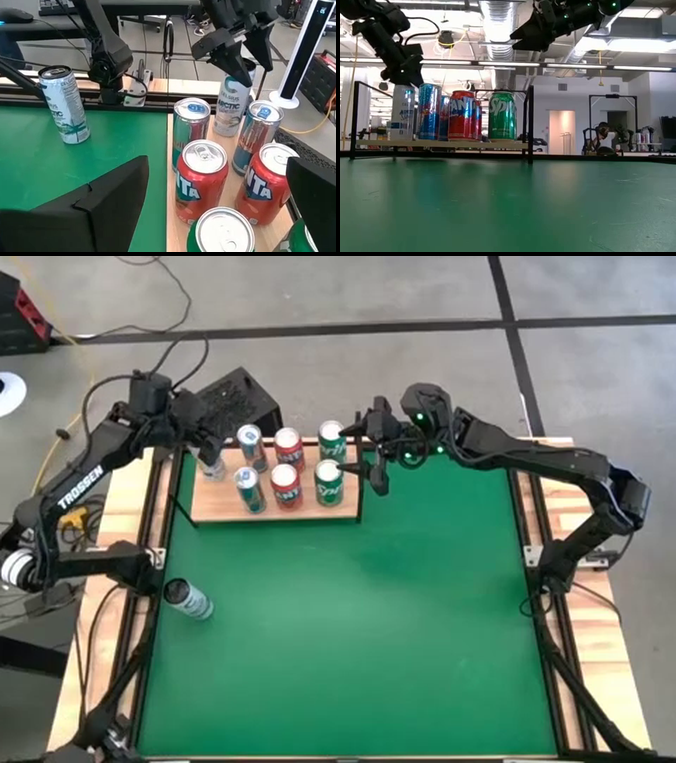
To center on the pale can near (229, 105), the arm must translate right.
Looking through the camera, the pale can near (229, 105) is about 43 cm away.
